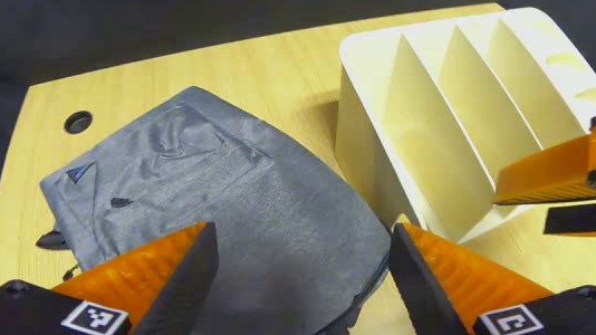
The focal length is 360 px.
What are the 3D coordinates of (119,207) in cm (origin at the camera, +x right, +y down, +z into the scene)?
(-21.7, 6.5, 40.3)

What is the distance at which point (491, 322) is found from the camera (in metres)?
0.076

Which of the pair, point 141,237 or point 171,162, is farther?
point 171,162

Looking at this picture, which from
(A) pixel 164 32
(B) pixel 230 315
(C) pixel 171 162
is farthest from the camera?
(A) pixel 164 32

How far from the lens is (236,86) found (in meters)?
0.584

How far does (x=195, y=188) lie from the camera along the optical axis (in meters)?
0.422

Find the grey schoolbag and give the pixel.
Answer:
[212, 185]

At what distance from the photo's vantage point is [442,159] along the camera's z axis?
0.400 metres

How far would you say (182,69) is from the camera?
0.608 meters

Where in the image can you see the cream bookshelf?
(458, 118)

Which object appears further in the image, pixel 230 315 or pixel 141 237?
pixel 141 237

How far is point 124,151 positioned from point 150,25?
27.0cm

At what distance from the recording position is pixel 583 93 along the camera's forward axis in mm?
396

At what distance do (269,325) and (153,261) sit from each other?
0.246 m

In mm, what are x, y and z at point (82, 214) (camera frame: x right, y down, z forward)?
(-271, 83, 395)

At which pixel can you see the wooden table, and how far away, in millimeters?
(279,80), 589 millimeters

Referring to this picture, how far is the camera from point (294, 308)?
1.086 feet

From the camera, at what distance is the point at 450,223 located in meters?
0.425

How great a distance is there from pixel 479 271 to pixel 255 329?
0.269 meters

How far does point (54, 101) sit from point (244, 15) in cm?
42.4
